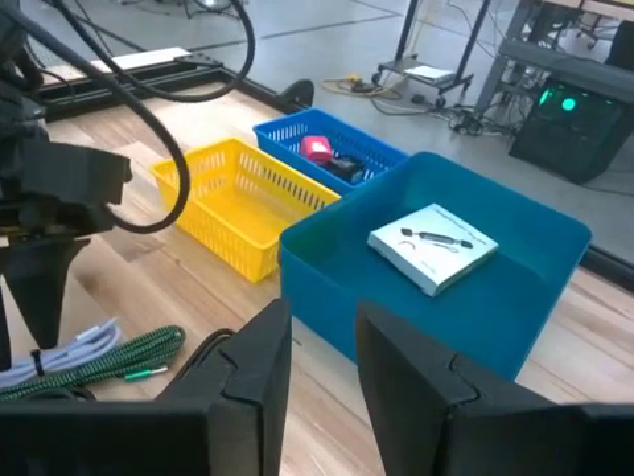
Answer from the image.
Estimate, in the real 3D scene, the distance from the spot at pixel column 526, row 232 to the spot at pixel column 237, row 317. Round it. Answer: 31 centimetres
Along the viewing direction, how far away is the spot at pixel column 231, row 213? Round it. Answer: 45 centimetres
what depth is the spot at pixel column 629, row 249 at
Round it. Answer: 218 centimetres
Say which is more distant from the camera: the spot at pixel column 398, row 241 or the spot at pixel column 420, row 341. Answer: the spot at pixel column 398, row 241
